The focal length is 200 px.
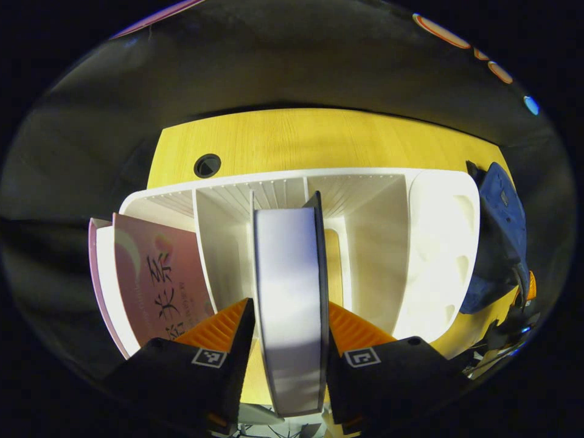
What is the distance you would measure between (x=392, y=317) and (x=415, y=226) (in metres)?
0.11

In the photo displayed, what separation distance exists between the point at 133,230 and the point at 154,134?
389mm

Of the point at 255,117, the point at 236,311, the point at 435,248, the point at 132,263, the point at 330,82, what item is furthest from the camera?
the point at 255,117

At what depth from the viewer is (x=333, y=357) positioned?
2.80 inches

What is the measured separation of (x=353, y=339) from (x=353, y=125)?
40.4 centimetres

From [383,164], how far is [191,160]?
1.210 feet

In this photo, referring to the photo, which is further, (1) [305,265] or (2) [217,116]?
(2) [217,116]

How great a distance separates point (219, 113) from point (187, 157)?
0.395ft

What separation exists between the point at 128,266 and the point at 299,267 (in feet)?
0.32

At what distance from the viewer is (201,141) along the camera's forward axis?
32.2cm

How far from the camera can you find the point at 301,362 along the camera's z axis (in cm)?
8.5

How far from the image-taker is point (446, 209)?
159 millimetres

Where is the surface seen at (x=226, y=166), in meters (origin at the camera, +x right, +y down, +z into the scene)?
(-0.115, -0.106, 0.320)

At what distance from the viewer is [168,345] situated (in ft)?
0.19

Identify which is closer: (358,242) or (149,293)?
(149,293)

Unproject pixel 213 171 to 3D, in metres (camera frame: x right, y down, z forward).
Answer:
(-0.140, -0.096, 0.319)

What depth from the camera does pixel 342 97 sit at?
11.47 inches

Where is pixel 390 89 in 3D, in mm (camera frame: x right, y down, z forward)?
(181, -267, 245)

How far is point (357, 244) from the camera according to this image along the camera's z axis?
27.4 cm

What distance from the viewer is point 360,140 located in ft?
1.12

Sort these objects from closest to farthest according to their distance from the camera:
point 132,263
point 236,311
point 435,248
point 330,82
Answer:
point 132,263
point 236,311
point 435,248
point 330,82

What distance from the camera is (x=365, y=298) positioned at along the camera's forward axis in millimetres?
246

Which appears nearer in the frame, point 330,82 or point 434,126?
point 330,82
